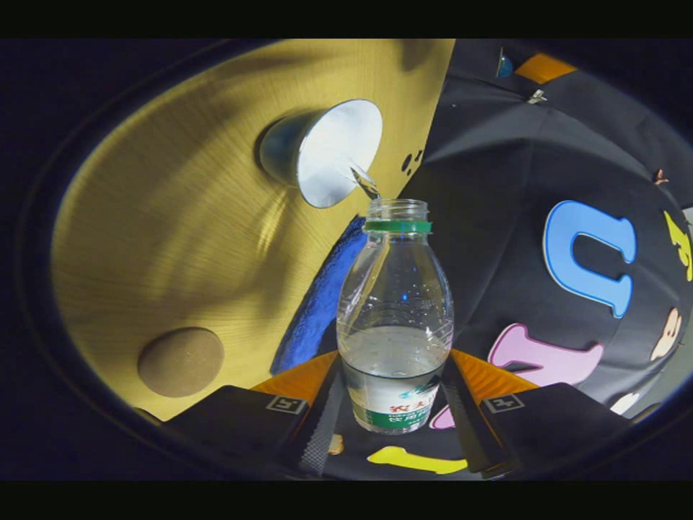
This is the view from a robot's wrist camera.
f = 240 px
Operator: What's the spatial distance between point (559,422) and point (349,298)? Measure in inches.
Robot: Somewhere around 4.3 in.
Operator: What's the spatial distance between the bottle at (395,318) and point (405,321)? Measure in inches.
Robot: Somewhere around 0.2 in.
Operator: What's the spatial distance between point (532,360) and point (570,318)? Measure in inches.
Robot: Somewhere around 6.2 in.
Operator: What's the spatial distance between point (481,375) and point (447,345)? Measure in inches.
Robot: Somewhere around 1.0 in.
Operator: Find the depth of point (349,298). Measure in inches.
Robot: It's roughly 4.5 in from the lens.
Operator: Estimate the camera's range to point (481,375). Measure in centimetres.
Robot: Roughly 9.0 cm.
